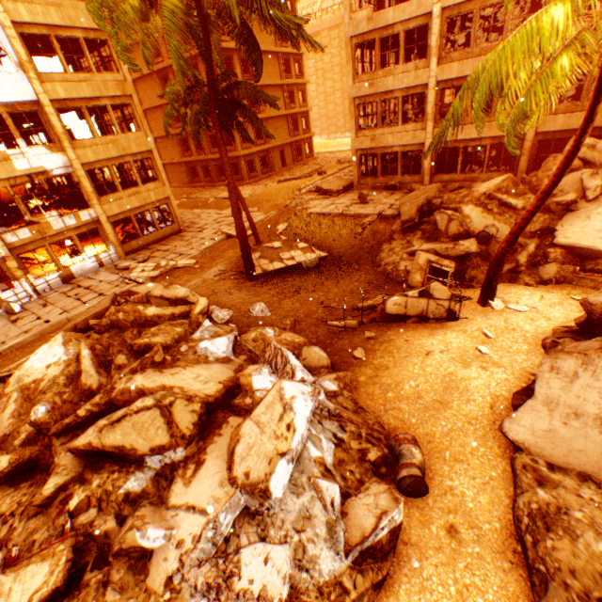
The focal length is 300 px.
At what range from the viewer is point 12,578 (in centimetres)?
370

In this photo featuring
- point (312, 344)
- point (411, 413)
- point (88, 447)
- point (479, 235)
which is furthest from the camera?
point (479, 235)

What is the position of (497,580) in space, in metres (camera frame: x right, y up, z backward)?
(2.60, -3.72, -4.00)

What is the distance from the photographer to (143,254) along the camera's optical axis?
19.6m

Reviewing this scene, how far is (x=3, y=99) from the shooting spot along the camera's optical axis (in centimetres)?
1389

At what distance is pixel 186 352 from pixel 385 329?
5.44m

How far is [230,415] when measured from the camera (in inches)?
226

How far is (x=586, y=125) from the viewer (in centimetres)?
700

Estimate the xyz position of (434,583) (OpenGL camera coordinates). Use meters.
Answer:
(1.73, -3.68, -3.92)

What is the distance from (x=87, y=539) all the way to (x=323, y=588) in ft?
11.1

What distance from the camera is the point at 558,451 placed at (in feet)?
16.0

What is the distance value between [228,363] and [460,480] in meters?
5.57

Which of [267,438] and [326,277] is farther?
[326,277]

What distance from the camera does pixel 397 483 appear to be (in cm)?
488

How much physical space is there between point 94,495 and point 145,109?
44952mm

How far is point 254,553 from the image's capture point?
152 inches

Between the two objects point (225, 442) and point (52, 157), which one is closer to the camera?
point (225, 442)

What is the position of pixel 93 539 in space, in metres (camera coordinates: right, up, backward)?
(-2.96, -3.40, -4.29)

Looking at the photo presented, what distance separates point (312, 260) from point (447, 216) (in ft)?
19.5

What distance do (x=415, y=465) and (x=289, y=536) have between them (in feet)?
7.38

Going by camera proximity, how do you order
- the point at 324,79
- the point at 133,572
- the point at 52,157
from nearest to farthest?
the point at 133,572 → the point at 52,157 → the point at 324,79

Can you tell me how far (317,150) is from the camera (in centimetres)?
5331

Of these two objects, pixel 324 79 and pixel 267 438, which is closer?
pixel 267 438
